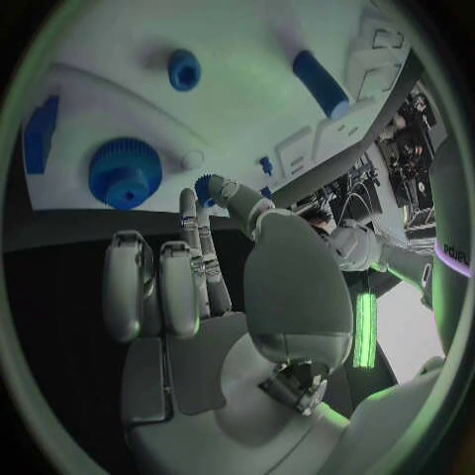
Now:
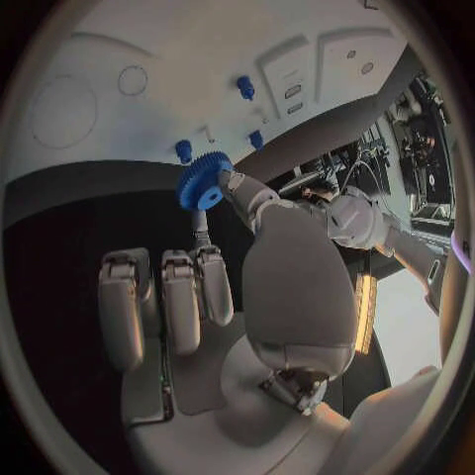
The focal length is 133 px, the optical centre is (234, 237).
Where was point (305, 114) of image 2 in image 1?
[304, 170]
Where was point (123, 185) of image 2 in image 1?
[154, 230]
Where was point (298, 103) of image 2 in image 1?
[299, 166]
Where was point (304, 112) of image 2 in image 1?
[303, 169]
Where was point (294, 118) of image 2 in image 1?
[296, 174]
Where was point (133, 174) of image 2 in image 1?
[165, 222]
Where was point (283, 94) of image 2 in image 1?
[290, 163]
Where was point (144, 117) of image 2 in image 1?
[192, 184]
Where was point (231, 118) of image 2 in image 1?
[250, 182]
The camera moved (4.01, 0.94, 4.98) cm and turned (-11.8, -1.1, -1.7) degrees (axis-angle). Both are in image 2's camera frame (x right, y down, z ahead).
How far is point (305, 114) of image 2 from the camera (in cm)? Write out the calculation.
Same point in image 1: (304, 170)
Lens distortion: too large to triangulate
Depth ≈ 17.6 cm
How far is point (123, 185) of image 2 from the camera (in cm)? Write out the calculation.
Same point in image 1: (154, 230)
Lens distortion: too large to triangulate
Depth ≈ 16.9 cm
